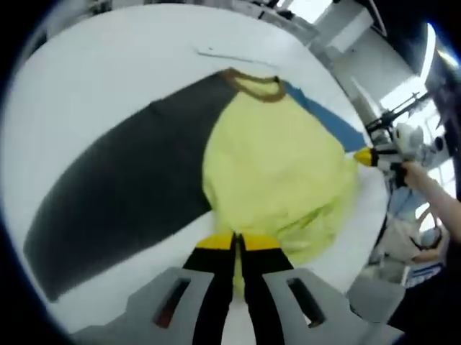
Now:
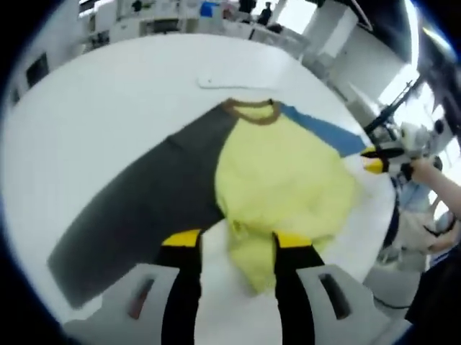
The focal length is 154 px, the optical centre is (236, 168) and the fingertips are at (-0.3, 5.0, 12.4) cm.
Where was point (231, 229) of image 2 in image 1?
[217, 225]
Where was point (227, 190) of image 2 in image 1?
[217, 175]
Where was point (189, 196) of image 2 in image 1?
[170, 179]
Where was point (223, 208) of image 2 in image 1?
[210, 198]
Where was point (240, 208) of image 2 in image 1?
[231, 199]
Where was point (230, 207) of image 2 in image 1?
[220, 197]
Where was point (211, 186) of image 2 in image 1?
[198, 169]
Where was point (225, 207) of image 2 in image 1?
[212, 196]
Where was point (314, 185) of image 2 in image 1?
[317, 179]
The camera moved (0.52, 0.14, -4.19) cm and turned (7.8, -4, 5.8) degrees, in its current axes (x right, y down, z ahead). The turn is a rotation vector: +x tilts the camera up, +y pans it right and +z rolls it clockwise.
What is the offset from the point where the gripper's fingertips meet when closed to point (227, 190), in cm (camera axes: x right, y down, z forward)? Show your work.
Same point in image 1: (217, 175)
Lens distortion: small
Without the rotation = (217, 175) rotated by (-7.8, 4, -5.8) degrees = (229, 198)
Shift in y = 198 - 190 = 8 px, too small to triangulate
Estimated depth ~ 20.1 cm
Right of the camera = (x - centre x) * depth / focal length = (227 - 236) * 20.1 / 154 = -1.2 cm
Down from the camera = (y - centre y) * depth / focal length = (190 - 168) * 20.1 / 154 = 2.9 cm
From the fingertips = (right, down, depth) - fingertips = (-1.2, 2.9, 20.1) - (-0.3, 5.0, 12.4) = (-0.9, -2.1, 7.7) cm
Is that point where the fingertips would close? no
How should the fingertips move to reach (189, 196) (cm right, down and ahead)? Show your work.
Same point in image 1: (170, 179)
Lens distortion: small
Without the rotation = (170, 179) rotated by (-7.8, 4, -5.8) degrees = (184, 206)
Shift in y = 206 - 196 = 10 px
Pixels from centre = 206 - 168 = 38 px
Depth = (focal length * move down - pixels from centre * move ahead) / shift = (154 * 0.14 - 38 * (-4.19)) / 10 = (21.56 - (-159.22)) / 10 = 180.78 / 10 = 18.1 cm
Right of the camera ~ -5.8 cm
Down from the camera ~ 3.5 cm
From the fingertips = (right, down, depth) - fingertips = (-5.8, 3.5, 18.1) - (-0.3, 5.0, 12.4) = (-5.5, -1.5, 5.7) cm
Is that point where the fingertips would close? no
